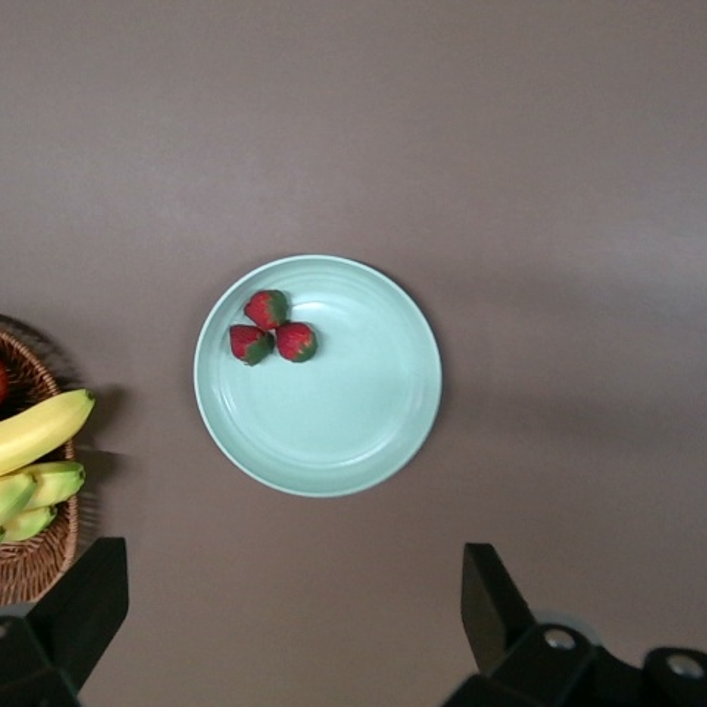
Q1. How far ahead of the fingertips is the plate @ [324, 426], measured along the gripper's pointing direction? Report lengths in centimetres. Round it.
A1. 32 cm

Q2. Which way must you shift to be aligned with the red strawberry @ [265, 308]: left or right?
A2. left

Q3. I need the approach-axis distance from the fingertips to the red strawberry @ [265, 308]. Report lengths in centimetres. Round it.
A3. 28 cm

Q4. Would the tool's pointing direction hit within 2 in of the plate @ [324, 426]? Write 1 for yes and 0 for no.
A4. 1

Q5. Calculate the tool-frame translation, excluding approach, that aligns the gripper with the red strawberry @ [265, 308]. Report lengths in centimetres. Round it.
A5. left: 4 cm and up: 8 cm

